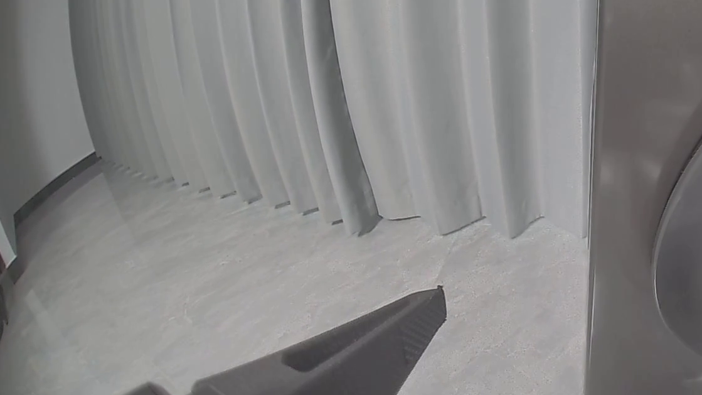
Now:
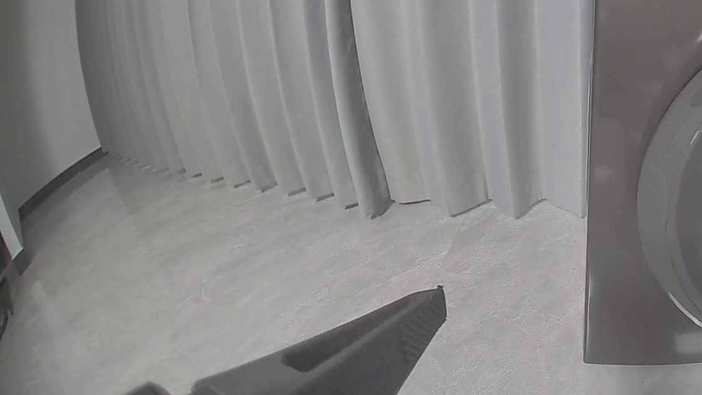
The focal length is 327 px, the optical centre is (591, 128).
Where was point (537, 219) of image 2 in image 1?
[535, 239]
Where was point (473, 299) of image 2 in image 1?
[464, 331]
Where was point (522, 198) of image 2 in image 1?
[518, 216]
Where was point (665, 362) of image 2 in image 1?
out of view
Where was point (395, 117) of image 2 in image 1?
[381, 128]
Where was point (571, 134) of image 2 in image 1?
[571, 148]
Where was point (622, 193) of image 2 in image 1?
[631, 245]
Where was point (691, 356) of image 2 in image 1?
[701, 391]
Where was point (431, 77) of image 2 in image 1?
[417, 86]
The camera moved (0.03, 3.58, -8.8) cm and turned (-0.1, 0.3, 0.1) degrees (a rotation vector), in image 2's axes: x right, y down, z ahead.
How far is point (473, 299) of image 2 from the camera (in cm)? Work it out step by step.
Same point in image 1: (464, 331)
Lens distortion: too large to triangulate
Depth ≈ 72.6 cm
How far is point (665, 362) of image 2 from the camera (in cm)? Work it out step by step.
Same point in image 1: out of view, so can't triangulate
Depth ≈ 56.5 cm
